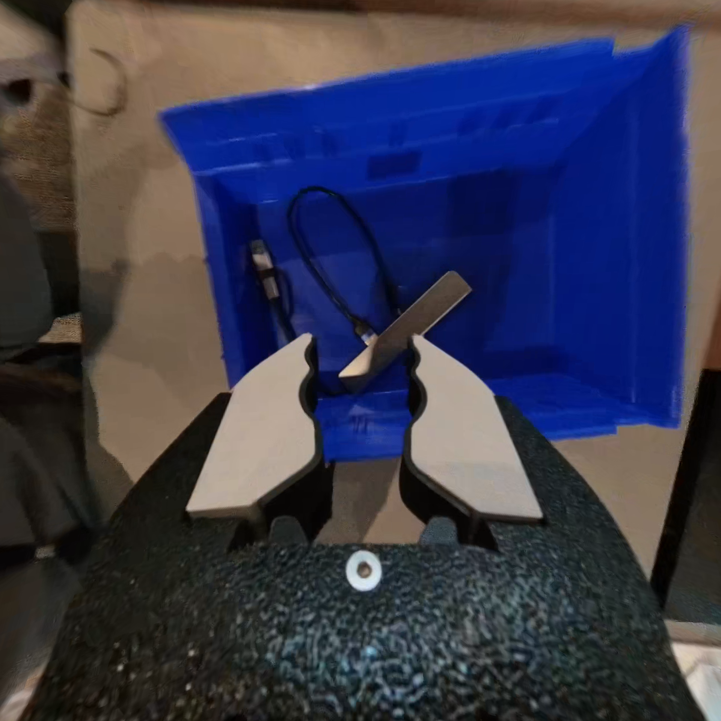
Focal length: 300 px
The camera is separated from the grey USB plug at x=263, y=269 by 26.6 centimetres.
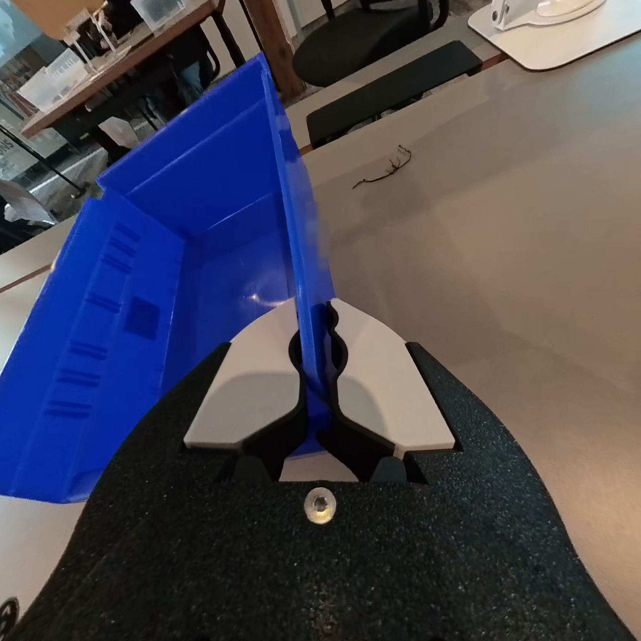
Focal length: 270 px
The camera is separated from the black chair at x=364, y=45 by 101.6 centimetres.
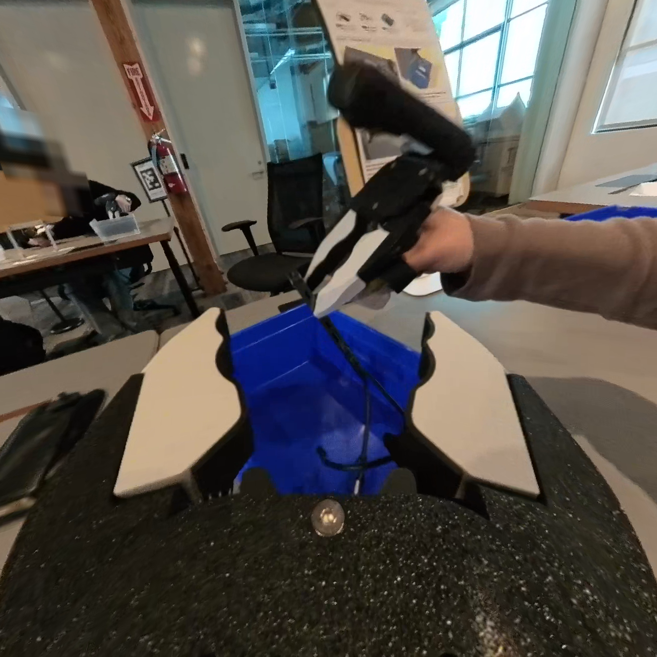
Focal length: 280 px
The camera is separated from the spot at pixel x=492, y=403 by 7.5 centimetres.
